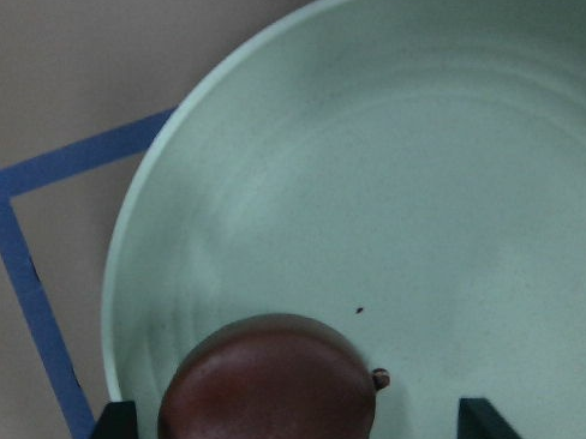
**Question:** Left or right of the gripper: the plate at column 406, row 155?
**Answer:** right

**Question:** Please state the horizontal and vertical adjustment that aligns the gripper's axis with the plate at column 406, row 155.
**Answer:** 0.035 m to the right, 0.075 m up

